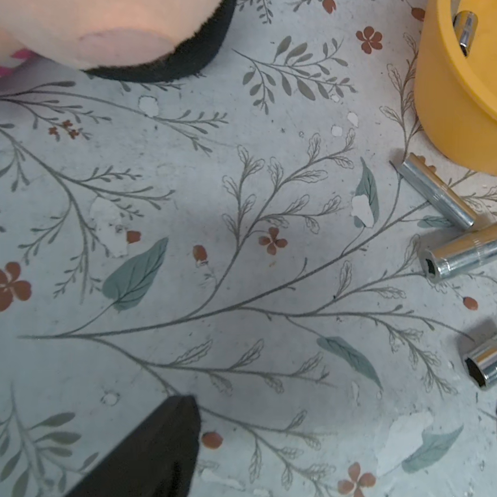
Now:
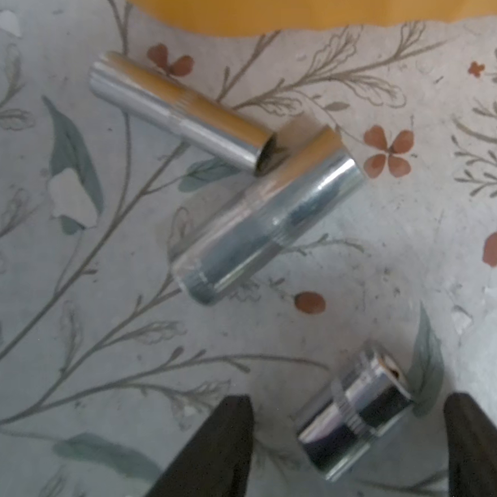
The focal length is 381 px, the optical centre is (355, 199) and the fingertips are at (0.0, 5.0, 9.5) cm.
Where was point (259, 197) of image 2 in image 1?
[473, 242]
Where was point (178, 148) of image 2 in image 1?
[421, 205]
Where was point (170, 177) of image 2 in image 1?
[414, 217]
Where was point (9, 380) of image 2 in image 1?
[302, 293]
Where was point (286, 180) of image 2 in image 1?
[483, 238]
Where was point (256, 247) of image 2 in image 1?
[472, 262]
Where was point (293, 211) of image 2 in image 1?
[487, 253]
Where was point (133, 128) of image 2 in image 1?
[402, 187]
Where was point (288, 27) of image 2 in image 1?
[486, 172]
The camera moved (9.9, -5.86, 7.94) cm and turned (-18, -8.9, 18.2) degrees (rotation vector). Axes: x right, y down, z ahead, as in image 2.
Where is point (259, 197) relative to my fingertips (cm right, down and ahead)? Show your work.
In image 1: (473, 242)
Lens distortion: small
Without the rotation = (473, 242) rotated by (18, 8.9, -18.2) degrees = (535, 68)
Shift in x = 535 - 259 = 276 px
Pixels from centre = 535 - 355 = 180 px
Depth = (focal length × move right - pixels from centre × move ahead) / shift = (381 × 9.9 - 180 × 7.94) / 276 = (3771.9 - 1429.2) / 276 = 2342.7 / 276 = 8.5 cm
Right of the camera = (x - centre x) × depth / focal length = (259 - 355) × 8.5 / 381 = -2.1 cm
Down from the camera = (y - centre y) × depth / focal length = (197 - 199) × 8.5 / 381 = 0.0 cm
Offset = (right, down, depth) - fingertips = (-2.1, 0.0, 8.5) - (0.0, 5.0, 9.5) = (-2.1, -5.0, -1.0) cm
If I closed now, would that point be between the fingertips? no
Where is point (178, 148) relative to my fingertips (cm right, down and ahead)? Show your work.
In image 1: (421, 205)
Lens distortion: small
Without the rotation = (421, 205) rotated by (18, 8.9, -18.2) degrees = (467, 48)
Shift in x = 467 - 178 = 289 px
Pixels from centre = 467 - 355 = 112 px
Depth = (focal length × move right - pixels from centre × move ahead) / shift = (381 × 9.9 - 112 × 7.94) / 289 = (3771.9 - 889.28) / 289 = 2882.62 / 289 = 10.0 cm
Right of the camera = (x - centre x) × depth / focal length = (178 - 355) × 10.0 / 381 = -4.6 cm
Down from the camera = (y - centre y) × depth / focal length = (148 - 199) × 10.0 / 381 = -1.3 cm
Offset = (right, down, depth) - fingertips = (-4.6, -1.3, 10.0) - (0.0, 5.0, 9.5) = (-4.6, -6.3, 0.5) cm
If I closed now, would that point be between the fingertips? no
